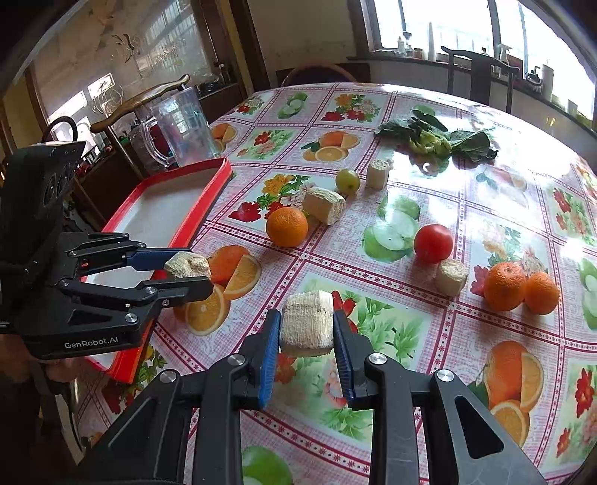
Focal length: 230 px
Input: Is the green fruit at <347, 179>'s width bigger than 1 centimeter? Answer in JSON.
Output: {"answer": true}
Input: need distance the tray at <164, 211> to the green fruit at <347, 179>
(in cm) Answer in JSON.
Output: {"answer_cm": 25.9}
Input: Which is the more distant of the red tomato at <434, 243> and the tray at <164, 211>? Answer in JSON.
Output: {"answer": "tray"}
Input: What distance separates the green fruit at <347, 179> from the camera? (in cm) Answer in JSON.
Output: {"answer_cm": 21.5}
